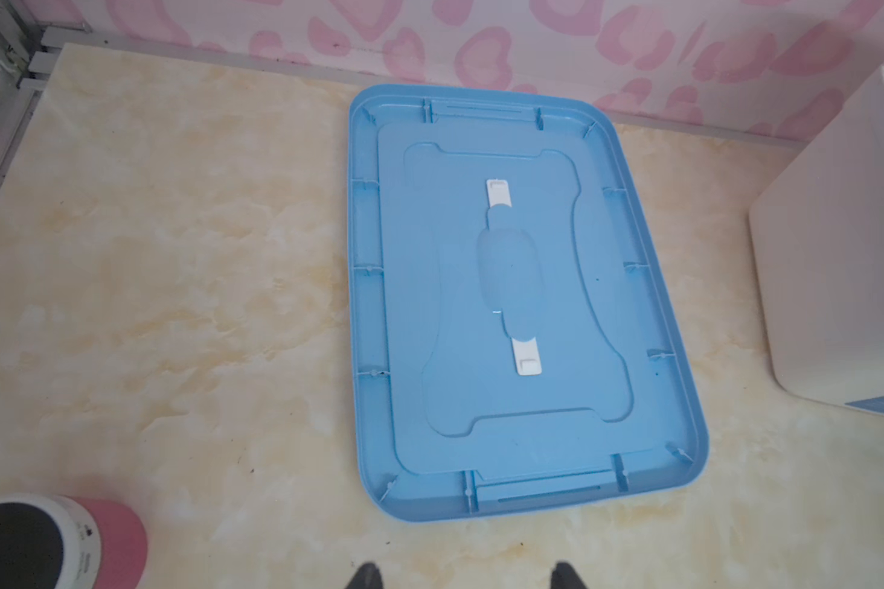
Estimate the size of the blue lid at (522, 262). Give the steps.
Physical size ≈ 34.2 cm
Edges: (513, 93), (536, 508)
Apparent size = √((536 − 513)² + (508 − 93)²) = 416 px
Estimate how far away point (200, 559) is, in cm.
22.7
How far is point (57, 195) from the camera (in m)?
0.284
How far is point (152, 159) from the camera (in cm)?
30.6
